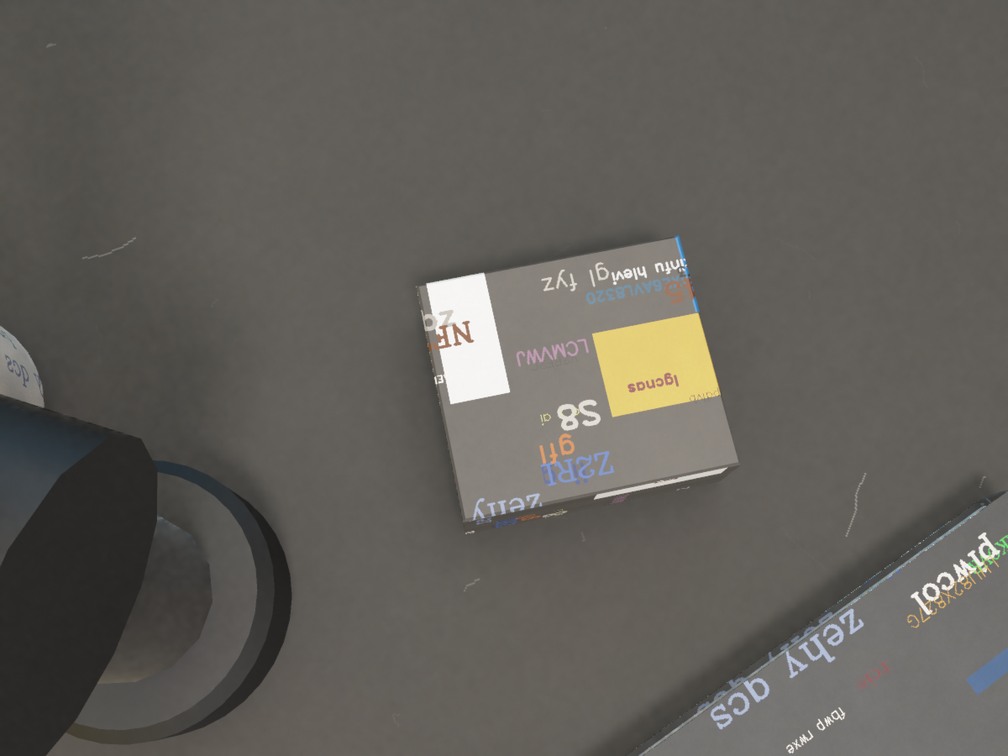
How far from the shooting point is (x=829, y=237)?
1.170 ft

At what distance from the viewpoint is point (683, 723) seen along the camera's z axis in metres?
0.312

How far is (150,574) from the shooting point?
0.235 metres

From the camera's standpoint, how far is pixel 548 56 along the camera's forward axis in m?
0.374

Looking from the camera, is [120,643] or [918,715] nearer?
[120,643]

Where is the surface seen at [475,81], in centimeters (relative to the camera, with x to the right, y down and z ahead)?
(-1.0, -10.6, 37.0)

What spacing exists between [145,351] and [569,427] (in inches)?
5.67

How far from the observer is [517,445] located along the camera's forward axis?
30.4 centimetres

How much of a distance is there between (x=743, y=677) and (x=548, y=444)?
94mm

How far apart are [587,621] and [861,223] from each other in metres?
0.166

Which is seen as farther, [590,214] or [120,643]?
[590,214]

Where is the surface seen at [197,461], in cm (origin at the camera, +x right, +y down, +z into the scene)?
(-9.8, 2.7, 33.2)

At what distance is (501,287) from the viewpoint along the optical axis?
31.7 cm

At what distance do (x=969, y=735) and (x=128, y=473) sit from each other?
0.244 meters

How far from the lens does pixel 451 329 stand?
0.313 m

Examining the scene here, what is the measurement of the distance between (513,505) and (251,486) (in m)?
0.089

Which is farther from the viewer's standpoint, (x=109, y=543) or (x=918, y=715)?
(x=918, y=715)

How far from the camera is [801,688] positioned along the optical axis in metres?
0.297

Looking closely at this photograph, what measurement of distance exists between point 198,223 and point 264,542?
12.1cm

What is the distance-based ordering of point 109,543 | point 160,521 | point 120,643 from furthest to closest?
point 160,521, point 120,643, point 109,543

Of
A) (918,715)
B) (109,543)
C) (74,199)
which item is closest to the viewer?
(109,543)

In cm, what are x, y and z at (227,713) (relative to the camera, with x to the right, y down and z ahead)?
(-8.2, 9.9, 30.7)

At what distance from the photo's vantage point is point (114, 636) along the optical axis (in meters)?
0.193
